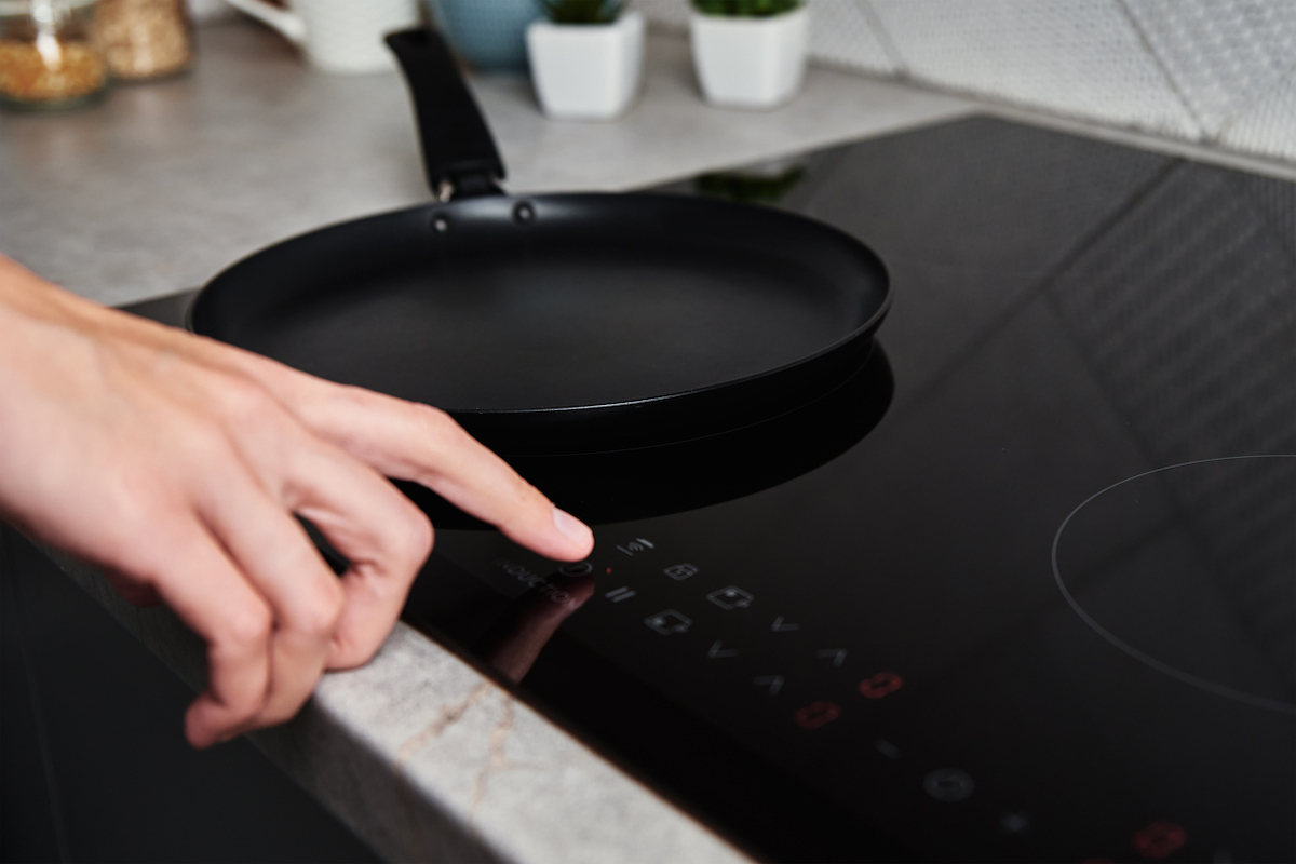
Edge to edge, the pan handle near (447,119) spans 3 cm.
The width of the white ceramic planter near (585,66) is 6 cm.
